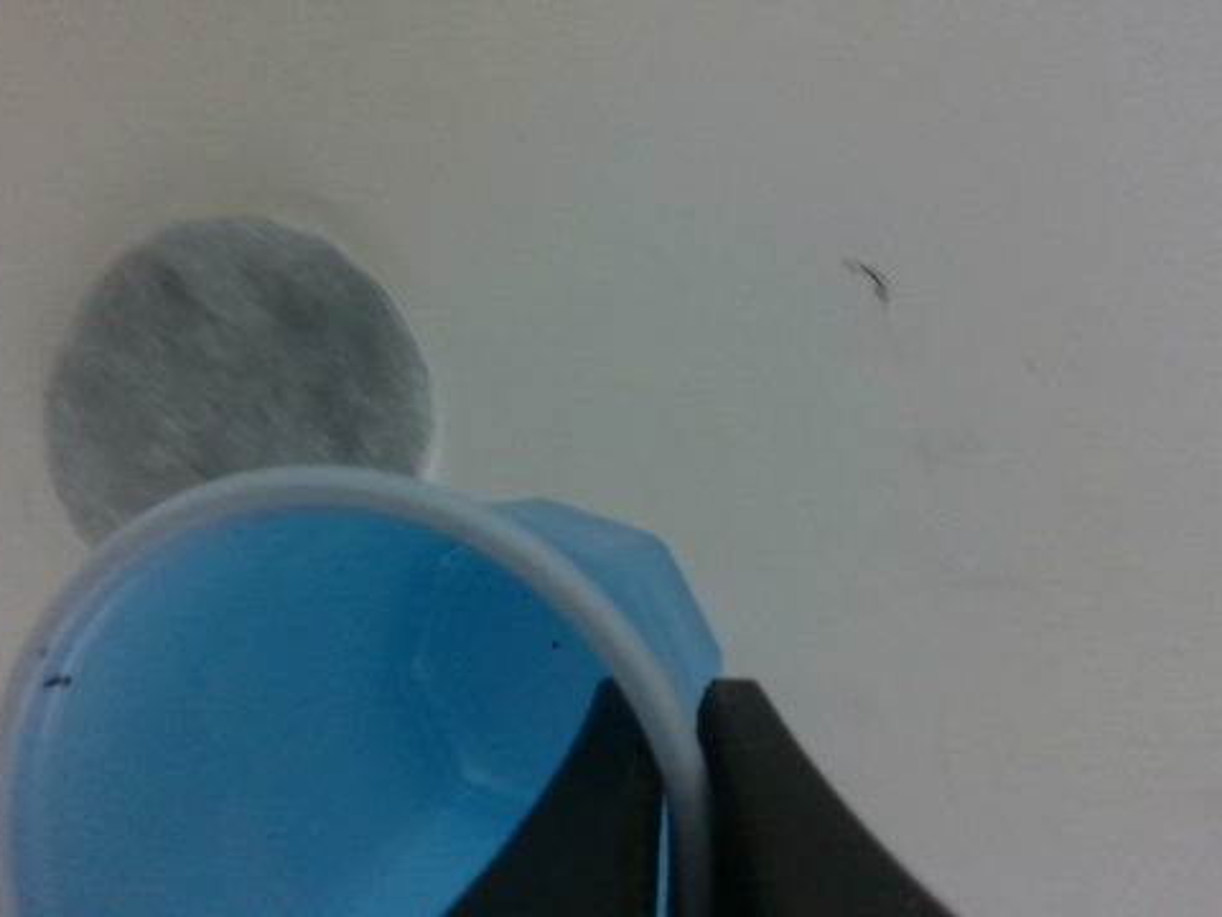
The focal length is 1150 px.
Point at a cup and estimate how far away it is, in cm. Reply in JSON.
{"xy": [286, 714], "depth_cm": 15.5}
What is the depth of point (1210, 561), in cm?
25.4
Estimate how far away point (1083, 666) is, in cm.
25.7
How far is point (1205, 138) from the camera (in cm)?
25.7
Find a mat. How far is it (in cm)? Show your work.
Pixel: (235, 370)
Edges: (43, 403), (407, 326)
Span in pixels = √((407 − 43)² + (403 − 326)²) = 372 px
True span ≈ 8.4 cm
Distance = focal length × true span ÷ span in pixels = 1150 × 8.4 ÷ 372 = 26.0 cm
